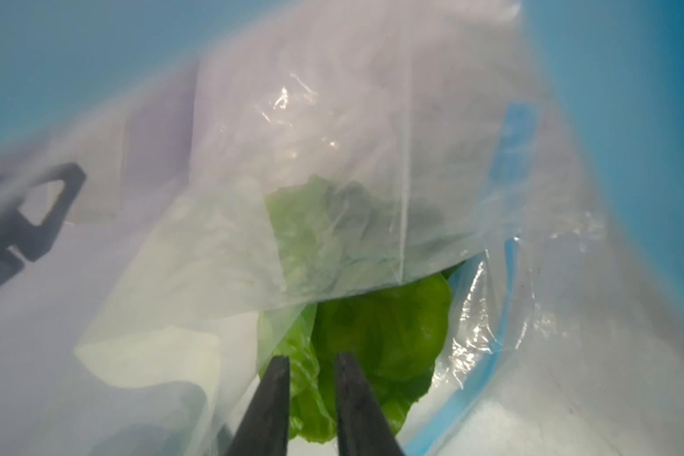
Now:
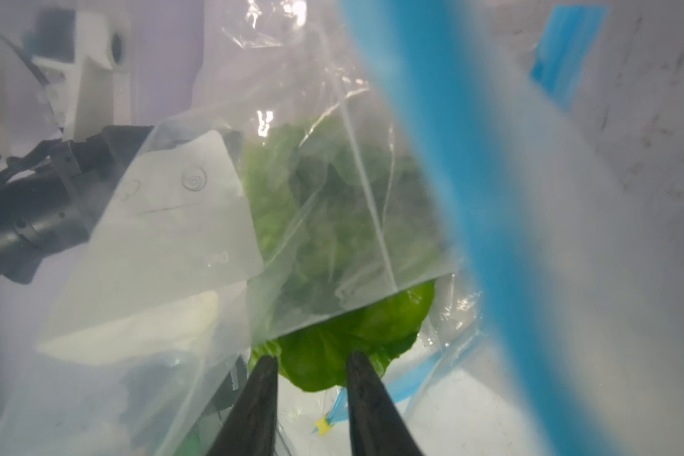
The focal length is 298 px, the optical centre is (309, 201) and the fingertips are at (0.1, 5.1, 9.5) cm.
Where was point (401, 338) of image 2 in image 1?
[417, 376]
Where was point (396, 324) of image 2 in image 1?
[413, 362]
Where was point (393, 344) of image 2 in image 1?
[411, 385]
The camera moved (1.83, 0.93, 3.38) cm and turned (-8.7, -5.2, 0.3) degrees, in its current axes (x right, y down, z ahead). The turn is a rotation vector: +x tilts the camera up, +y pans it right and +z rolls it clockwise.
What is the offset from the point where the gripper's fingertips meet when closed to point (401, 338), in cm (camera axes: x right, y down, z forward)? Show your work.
Same point in image 1: (417, 376)
Lens distortion: small, but non-square pixels can throw off triangulation
Depth by eye ≈ 12.8 cm
Right of the camera ≈ 3.9 cm
Down from the camera ≈ 5.5 cm
Offset = (right, down, depth) − fingertips = (3.9, 5.5, 12.8) − (0.1, 5.1, 9.5) = (3.8, 0.4, 3.3) cm
Would the fingertips close on that exact spot? no
